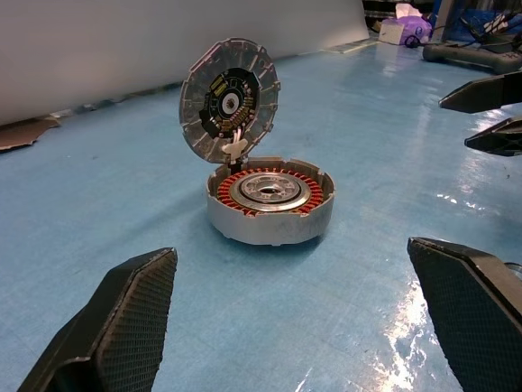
Q1. What width must the gripper clear to close on the lid? A rough figure will do. Say it as you would aloud.
A1. nine centimetres

